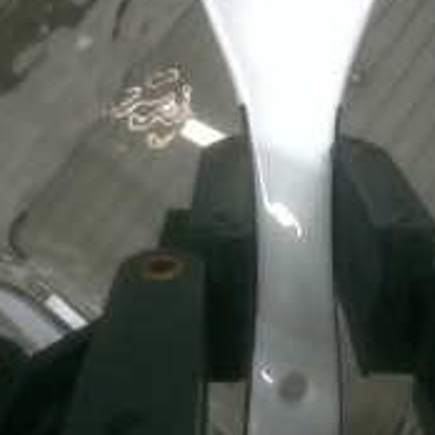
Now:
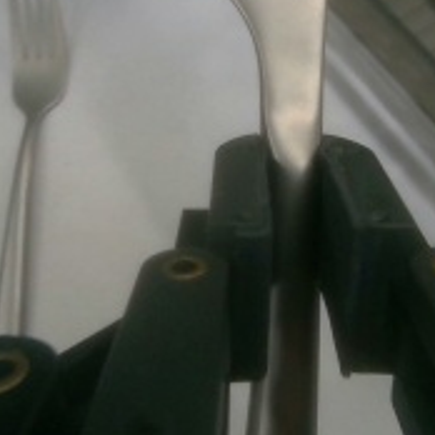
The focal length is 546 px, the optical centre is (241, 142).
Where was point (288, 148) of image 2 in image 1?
moved
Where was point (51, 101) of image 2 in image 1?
out of view
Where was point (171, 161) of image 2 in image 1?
out of view
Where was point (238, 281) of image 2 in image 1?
on the gripper
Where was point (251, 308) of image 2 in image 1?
on the gripper
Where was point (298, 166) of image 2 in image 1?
moved
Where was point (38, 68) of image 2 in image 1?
out of view
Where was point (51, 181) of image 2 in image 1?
out of view
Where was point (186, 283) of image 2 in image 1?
on the gripper
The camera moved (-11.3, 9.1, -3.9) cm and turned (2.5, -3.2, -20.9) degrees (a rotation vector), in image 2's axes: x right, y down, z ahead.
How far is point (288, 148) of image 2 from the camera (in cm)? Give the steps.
In image 1: it moved, so can't triangulate
Estimated depth ≈ 9.3 cm
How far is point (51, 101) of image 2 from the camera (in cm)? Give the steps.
In image 1: out of view, so can't triangulate
Estimated depth ≈ 22.9 cm
